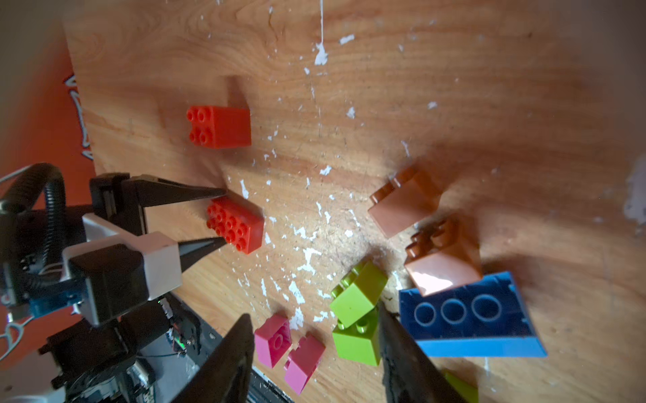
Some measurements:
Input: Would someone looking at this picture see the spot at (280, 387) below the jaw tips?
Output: yes
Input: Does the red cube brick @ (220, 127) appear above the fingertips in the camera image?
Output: yes
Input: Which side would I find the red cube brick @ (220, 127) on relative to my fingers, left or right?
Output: left
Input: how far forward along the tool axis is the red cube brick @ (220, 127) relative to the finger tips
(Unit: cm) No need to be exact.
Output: 13 centimetres
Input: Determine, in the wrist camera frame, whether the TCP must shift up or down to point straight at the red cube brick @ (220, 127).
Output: up
